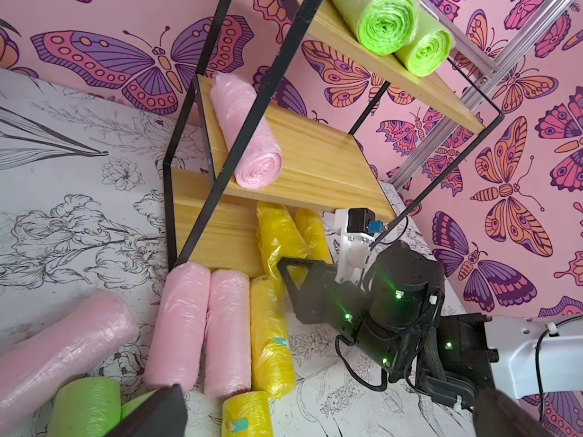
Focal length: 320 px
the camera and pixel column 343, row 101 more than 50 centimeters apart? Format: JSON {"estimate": true}
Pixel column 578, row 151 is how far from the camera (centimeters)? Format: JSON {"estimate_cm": 63.1}
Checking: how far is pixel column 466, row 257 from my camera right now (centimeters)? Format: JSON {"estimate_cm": 82.3}
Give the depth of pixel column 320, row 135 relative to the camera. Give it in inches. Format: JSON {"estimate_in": 20.8}
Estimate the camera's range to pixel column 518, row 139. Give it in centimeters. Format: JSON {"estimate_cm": 74.0}
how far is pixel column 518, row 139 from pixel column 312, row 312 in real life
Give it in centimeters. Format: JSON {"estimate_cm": 72.0}
